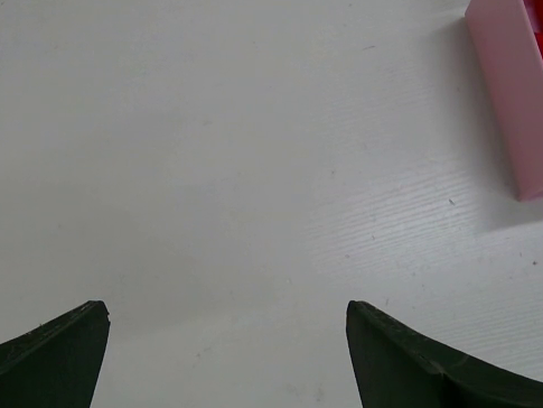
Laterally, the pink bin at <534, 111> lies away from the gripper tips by 20.2 cm right.
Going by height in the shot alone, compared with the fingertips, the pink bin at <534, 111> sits higher.
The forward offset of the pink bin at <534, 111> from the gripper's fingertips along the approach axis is 17.7 cm.
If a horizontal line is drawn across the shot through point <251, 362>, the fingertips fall above it.
